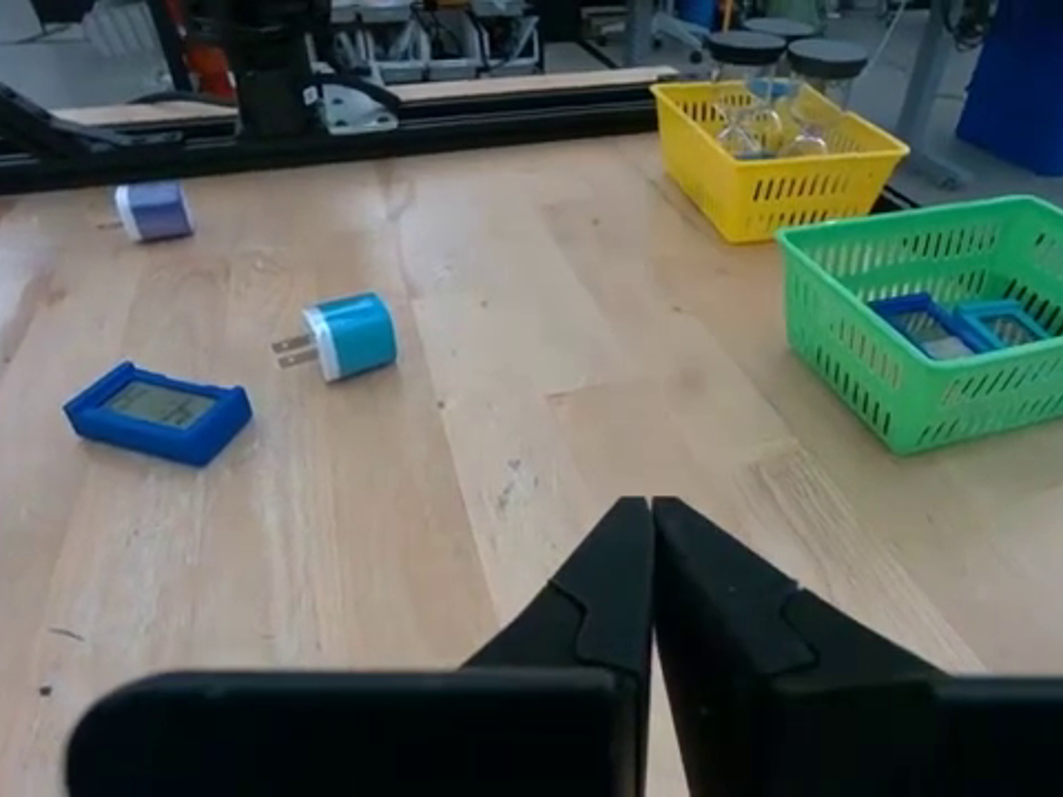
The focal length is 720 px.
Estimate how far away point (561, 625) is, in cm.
6.7
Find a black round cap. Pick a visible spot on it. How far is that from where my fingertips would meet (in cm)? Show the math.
Where the fingertips would meet: at (647, 528), depth ~ 10.9 cm
Black round cap: at (827, 58), depth ~ 40.2 cm
Ahead = object depth - fingertip depth = 40.2 - 10.9 = 29.3 cm
Right of the fingertips ~ 12.9 cm
Down from the fingertips ~ -21.3 cm
Straight-line distance = sqrt(ahead**2 + right**2 + down**2) = sqrt(29.3**2 + 12.9**2 + (-21.3)**2) = 38.5 cm
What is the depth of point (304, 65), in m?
0.50
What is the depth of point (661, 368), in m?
0.34
